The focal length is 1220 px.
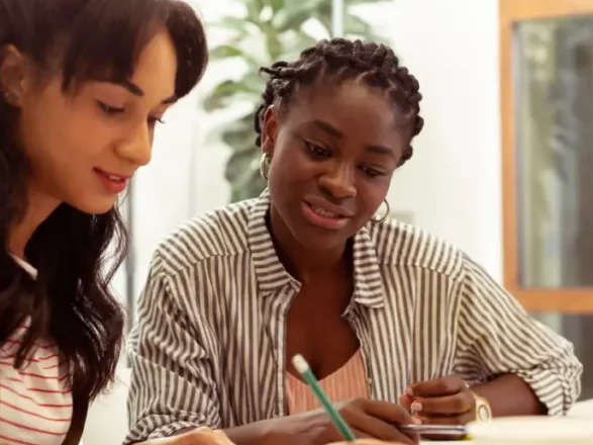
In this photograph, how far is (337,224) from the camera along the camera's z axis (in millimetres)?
1826

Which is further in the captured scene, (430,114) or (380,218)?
(430,114)

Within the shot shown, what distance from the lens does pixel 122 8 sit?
1.32m

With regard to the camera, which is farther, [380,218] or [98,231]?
[380,218]

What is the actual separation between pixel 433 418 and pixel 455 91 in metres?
2.80

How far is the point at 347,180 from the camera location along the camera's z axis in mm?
1795

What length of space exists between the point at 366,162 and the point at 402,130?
0.32 ft

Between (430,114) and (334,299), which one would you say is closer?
(334,299)

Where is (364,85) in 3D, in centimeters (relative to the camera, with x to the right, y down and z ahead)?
(10, -21, 185)

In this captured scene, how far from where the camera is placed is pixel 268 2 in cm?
427

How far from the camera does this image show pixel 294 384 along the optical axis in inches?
72.4

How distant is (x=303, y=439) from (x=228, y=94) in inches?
115

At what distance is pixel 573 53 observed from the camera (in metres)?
4.24

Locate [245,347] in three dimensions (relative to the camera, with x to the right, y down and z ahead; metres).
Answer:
(-0.08, 0.19, 1.83)

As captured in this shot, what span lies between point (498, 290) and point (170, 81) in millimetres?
843

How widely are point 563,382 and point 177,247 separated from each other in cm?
66

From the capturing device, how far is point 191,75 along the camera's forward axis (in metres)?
1.49

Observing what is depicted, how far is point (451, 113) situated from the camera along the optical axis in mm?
4336

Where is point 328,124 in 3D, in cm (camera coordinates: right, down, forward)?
(5, -14, 181)

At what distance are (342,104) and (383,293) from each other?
309 millimetres

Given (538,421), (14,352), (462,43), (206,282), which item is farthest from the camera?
(462,43)

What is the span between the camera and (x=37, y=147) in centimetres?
136

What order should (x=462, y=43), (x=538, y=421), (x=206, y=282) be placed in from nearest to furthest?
(x=538, y=421), (x=206, y=282), (x=462, y=43)
